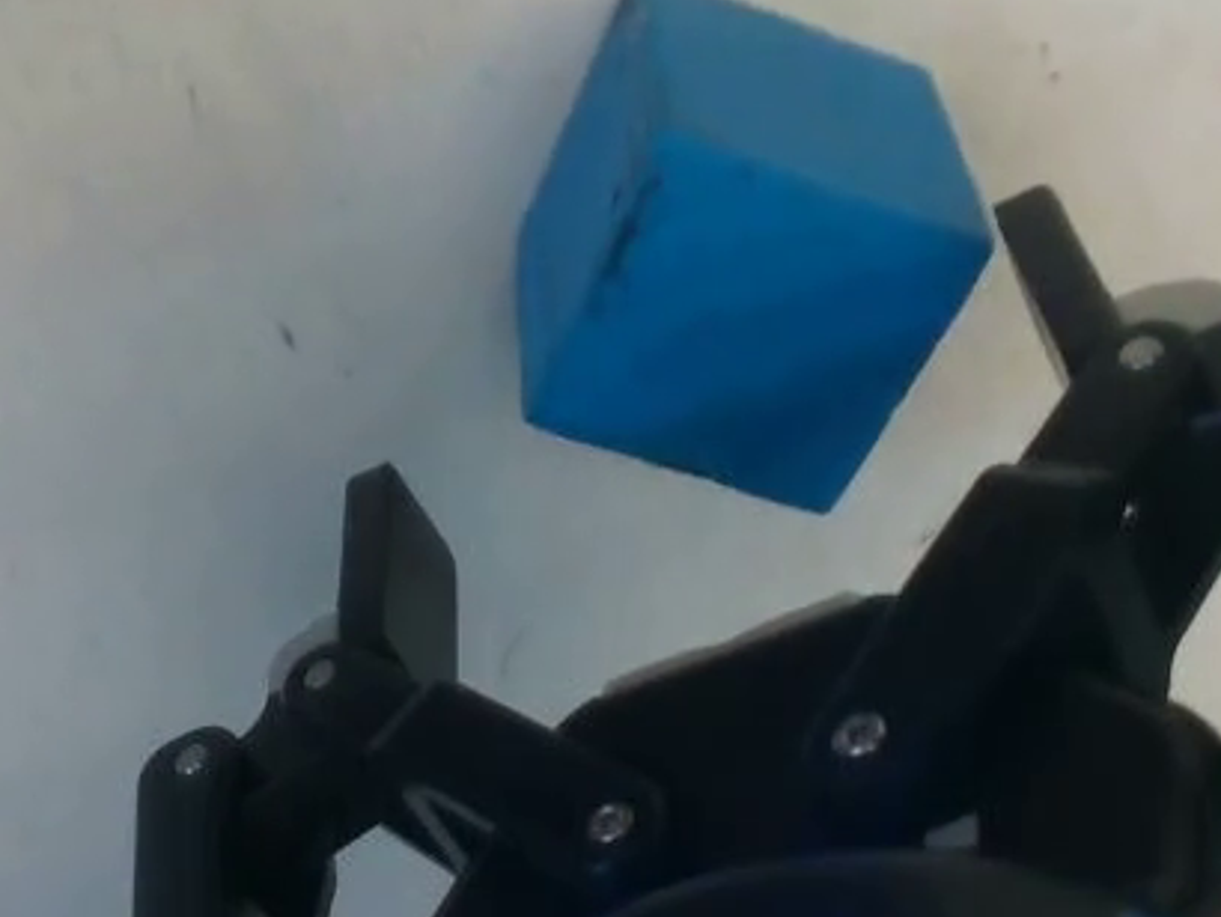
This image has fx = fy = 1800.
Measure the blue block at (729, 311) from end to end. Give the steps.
Real span ≈ 6.6 cm
Opposite edges: (674, 466), (829, 38)
Apparent span = √((829 - 674)² + (466 - 38)²) = 455 px
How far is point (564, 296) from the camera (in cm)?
25.1
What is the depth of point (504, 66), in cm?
27.2
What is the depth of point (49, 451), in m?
0.323
